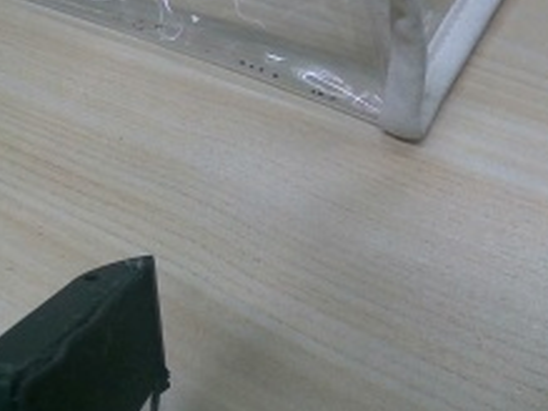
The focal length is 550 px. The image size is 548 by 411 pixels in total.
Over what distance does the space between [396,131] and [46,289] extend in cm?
8.8

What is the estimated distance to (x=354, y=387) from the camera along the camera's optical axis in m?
0.100

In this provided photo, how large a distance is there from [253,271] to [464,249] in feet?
0.149

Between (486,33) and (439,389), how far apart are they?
98 mm

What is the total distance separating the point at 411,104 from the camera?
124 millimetres

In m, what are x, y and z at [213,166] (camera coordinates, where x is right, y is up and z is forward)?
(-0.014, 0.009, 0.138)

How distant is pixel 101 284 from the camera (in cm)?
7.7

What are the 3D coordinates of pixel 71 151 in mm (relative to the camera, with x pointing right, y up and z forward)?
(-52, 14, 152)

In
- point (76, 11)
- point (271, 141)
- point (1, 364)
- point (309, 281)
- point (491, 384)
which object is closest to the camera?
point (1, 364)

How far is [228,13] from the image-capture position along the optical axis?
171 millimetres

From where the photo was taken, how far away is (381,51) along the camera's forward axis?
0.148 m

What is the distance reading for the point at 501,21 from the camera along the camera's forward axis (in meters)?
0.145

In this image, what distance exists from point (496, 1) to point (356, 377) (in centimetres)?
10.9

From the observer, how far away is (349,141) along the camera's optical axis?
0.133 m

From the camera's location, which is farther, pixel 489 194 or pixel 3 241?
pixel 3 241

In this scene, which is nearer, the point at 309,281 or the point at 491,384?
the point at 491,384

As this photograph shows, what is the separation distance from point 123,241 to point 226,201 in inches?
0.99

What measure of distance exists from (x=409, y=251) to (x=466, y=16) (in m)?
0.071

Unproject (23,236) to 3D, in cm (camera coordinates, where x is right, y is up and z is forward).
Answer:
(-5.9, -0.8, 13.9)

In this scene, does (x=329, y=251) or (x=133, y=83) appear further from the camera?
(x=133, y=83)

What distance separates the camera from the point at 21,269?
0.134 metres

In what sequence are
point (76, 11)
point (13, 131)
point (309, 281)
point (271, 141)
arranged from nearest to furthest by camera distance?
point (309, 281)
point (271, 141)
point (13, 131)
point (76, 11)

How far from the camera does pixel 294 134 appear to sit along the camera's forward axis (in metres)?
0.138
